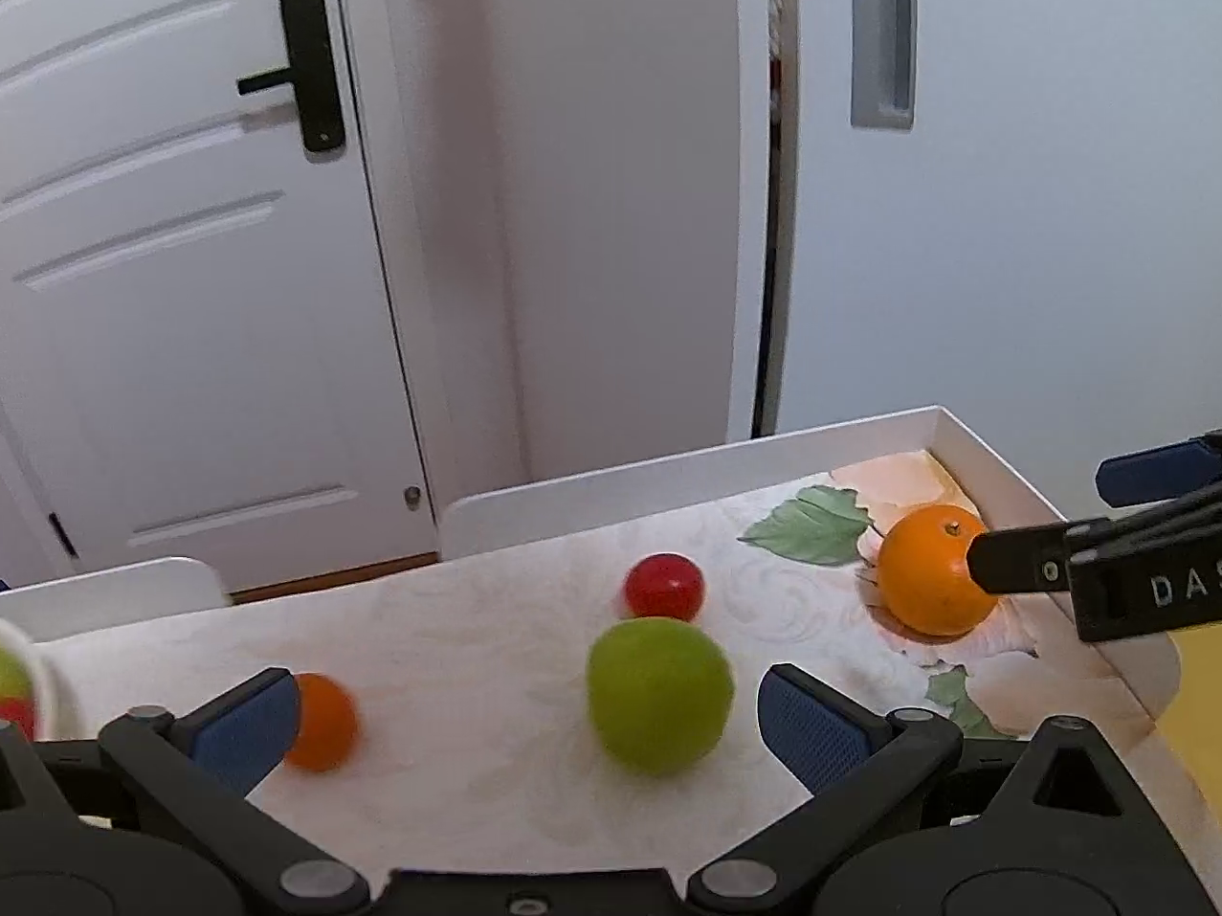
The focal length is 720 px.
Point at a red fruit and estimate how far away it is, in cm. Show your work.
Pixel: (664, 586)
Edge pixels: (623, 582), (705, 589)
Size in pixels = sqrt((705 - 623)^2 + (589 - 582)^2) = 82 px
Actual size: about 3.4 cm
Distance from the camera = focal length * actual size / size in pixels = 720 * 3.4 / 82 = 29.9 cm
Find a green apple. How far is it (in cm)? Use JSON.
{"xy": [657, 695], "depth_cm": 21.6}
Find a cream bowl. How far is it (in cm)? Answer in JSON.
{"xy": [47, 681], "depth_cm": 24.5}
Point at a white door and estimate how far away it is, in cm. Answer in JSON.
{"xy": [156, 231], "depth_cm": 94.9}
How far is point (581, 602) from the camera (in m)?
0.307
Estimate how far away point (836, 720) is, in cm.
10.4
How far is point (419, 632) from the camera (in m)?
0.301
